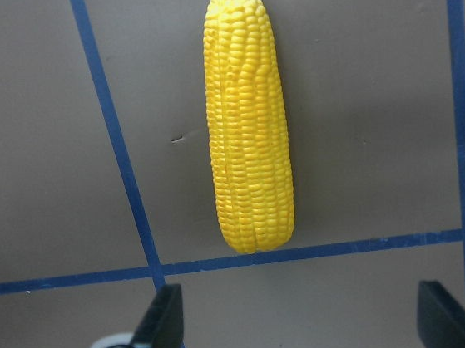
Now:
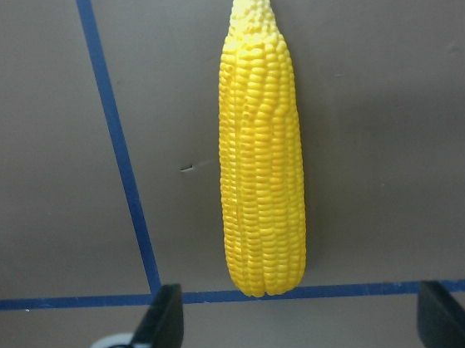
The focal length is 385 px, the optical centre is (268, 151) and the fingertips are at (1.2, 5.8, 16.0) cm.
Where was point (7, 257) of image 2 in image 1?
[7, 239]
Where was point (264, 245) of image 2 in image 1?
[254, 201]
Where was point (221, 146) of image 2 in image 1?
[208, 110]
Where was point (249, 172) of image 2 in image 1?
[235, 130]
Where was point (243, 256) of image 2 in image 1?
[234, 213]
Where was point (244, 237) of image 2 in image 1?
[234, 195]
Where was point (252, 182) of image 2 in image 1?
[239, 139]
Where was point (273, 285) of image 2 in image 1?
[264, 239]
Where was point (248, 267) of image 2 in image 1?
[239, 223]
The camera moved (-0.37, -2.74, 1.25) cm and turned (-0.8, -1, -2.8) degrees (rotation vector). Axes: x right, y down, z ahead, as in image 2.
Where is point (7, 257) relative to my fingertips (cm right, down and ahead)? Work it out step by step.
In image 1: (7, 239)
Lens distortion: small
Without the rotation = (7, 239) rotated by (0.8, 1, 2.8) degrees = (14, 220)
Disparity in y = 220 - 257 = -37 px
Pixels from centre = 220 - 151 = 69 px
Depth = (focal length * move down - pixels from centre * move ahead) / disparity = (385 * (-2.74) - 69 * 1.25) / (-37) = (-1054.9 - 86.25) / (-37) = -1141.15 / (-37) = 30.8 cm
Right of the camera = (x - centre x) * depth / focal length = (7 - 268) * 30.8 / 385 = -20.9 cm
Down from the camera = (y - centre y) * depth / focal length = (257 - 151) * 30.8 / 385 = 8.5 cm
From the fingertips = (right, down, depth) - fingertips = (-20.9, 8.5, 30.8) - (1.2, 5.8, 16.0) = (-22.1, 2.7, 14.8) cm
If I closed now, would that point be between the fingertips? no
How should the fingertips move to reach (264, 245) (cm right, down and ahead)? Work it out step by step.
In image 1: (254, 201)
Lens distortion: small
Without the rotation = (254, 201) rotated by (0.8, 1, 2.8) degrees = (258, 195)
Disparity in y = 195 - 245 = -50 px
Pixels from centre = 195 - 151 = 44 px
Depth = (focal length * move down - pixels from centre * move ahead) / disparity = (385 * (-2.74) - 44 * 1.25) / (-50) = (-1054.9 - 55) / (-50) = -1109.9 / (-50) = 22.2 cm
Right of the camera = (x - centre x) * depth / focal length = (264 - 268) * 22.2 / 385 = -0.2 cm
Down from the camera = (y - centre y) * depth / focal length = (245 - 151) * 22.2 / 385 = 5.4 cm
From the fingertips = (right, down, depth) - fingertips = (-0.2, 5.4, 22.2) - (1.2, 5.8, 16.0) = (-1.4, -0.4, 6.2) cm
If I closed now, would that point be between the fingertips? no
